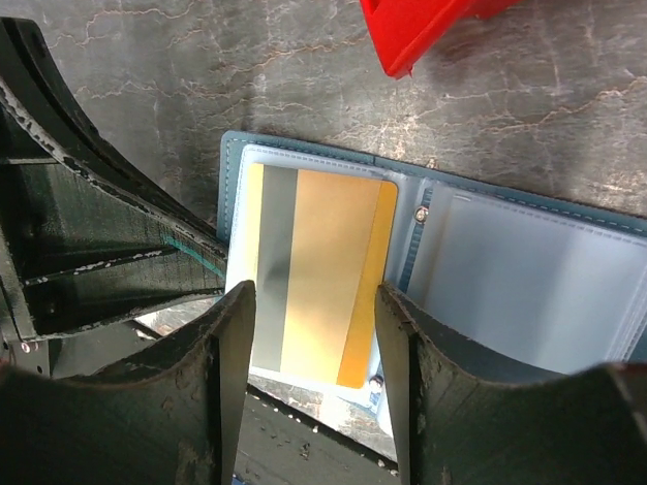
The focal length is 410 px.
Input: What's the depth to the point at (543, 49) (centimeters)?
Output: 11.6cm.
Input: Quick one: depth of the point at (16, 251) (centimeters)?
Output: 12.4cm.
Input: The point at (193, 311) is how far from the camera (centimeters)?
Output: 20.7cm.
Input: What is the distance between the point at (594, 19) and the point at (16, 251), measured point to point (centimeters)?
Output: 18.2cm.
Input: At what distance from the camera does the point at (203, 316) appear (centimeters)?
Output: 11.0cm.
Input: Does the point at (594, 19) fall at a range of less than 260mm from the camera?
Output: Yes.
